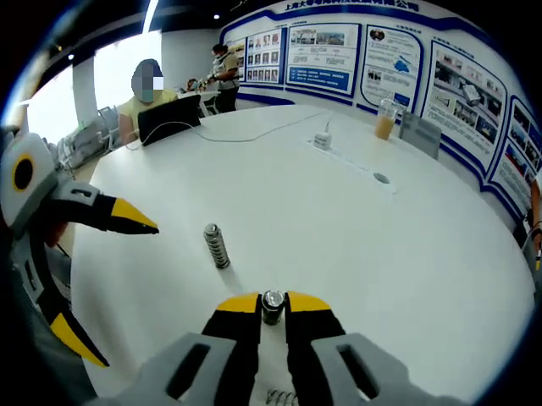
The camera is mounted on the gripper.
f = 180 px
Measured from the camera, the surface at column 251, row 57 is 2.45 m away.
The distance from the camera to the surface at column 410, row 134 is 1.07 m.
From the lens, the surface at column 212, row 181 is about 0.29 m away.
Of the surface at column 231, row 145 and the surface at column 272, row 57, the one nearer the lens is the surface at column 231, row 145.
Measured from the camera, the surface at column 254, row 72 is 2.61 m away.
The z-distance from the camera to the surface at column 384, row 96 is 1.37 m.
